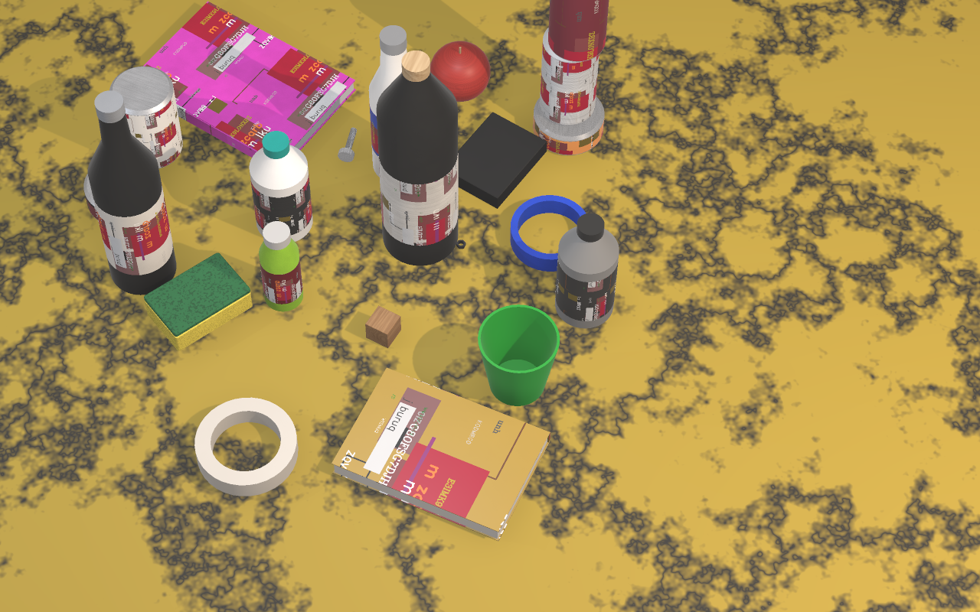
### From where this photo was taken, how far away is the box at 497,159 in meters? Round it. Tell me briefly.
I'd estimate 2.6 m.

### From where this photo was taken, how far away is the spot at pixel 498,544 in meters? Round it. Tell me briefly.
I'd estimate 2.3 m.

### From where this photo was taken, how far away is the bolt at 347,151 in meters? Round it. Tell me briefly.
I'd estimate 2.6 m.

